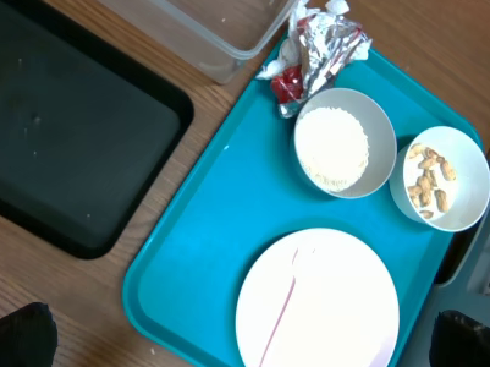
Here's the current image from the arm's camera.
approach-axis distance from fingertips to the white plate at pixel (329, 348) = 236 millimetres
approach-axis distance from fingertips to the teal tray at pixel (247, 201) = 311 millimetres
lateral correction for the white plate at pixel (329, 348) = right
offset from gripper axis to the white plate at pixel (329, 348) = right 92 millimetres, then down 275 millimetres
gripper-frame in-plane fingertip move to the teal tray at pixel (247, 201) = right 3 millimetres, then down 135 millimetres
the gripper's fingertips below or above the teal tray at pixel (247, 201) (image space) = below
